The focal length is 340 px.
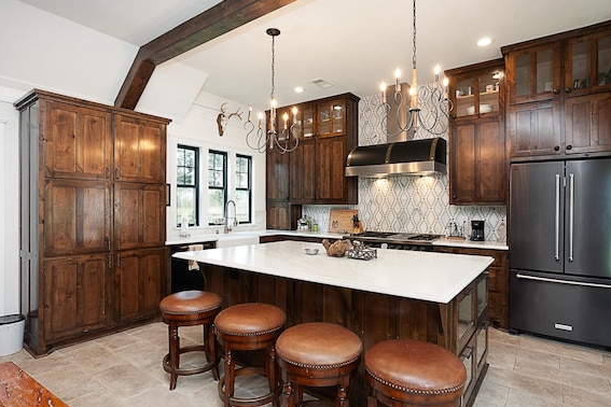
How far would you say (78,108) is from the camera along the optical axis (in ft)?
11.6

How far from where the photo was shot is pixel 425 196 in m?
4.97

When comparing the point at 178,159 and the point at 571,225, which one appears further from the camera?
the point at 178,159

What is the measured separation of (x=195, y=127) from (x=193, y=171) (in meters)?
0.68

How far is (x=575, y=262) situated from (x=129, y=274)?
4.77 meters

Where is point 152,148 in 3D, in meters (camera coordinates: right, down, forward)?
(-1.87, -0.68, 4.17)

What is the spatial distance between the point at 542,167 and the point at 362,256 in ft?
8.01

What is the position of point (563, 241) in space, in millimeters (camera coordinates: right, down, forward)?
(2638, 394, 3450)

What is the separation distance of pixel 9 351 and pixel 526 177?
218 inches

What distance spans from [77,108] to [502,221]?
5125 mm

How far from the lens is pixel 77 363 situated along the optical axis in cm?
304

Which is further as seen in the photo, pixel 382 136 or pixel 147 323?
pixel 382 136

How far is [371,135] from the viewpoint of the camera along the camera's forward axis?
215 inches

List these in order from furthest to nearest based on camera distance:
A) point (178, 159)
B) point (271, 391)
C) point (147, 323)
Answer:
1. point (178, 159)
2. point (147, 323)
3. point (271, 391)

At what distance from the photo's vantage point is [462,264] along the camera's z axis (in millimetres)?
2366

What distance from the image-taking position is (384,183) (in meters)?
5.35

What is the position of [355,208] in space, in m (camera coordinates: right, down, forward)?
(0.83, 0.09, 5.67)

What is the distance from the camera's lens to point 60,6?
3086 millimetres

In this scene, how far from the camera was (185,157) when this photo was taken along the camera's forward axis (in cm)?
523

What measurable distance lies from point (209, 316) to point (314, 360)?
3.91 feet

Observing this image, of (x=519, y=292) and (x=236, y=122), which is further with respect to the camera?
(x=236, y=122)

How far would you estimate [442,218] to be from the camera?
15.8 ft

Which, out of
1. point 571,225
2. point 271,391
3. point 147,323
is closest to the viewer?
point 271,391
